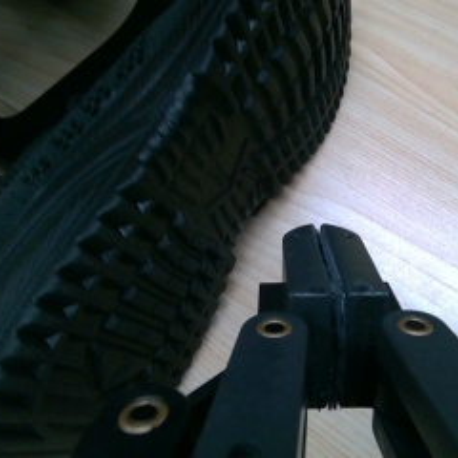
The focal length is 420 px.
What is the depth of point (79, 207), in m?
0.122
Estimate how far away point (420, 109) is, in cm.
24.3
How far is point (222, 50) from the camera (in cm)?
14.2
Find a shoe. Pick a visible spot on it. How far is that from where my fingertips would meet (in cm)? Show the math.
Where the fingertips would meet: pixel (316, 253), depth ≈ 11.2 cm
Shoe: pixel (71, 273), depth ≈ 11.6 cm
Forward = object depth - fingertip depth = 11.6 - 11.2 = 0.4 cm
Right of the fingertips ≈ -6.8 cm
Down from the fingertips ≈ 0.6 cm
Distance = √(forward² + right² + down²) = √(0.4² + (-6.8)² + 0.6²) = 6.8 cm
